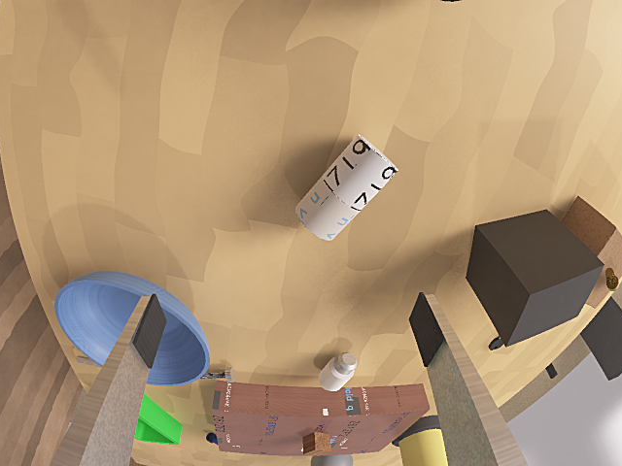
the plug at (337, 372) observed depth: 24.0 cm
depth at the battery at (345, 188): 13.9 cm
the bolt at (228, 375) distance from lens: 24.5 cm
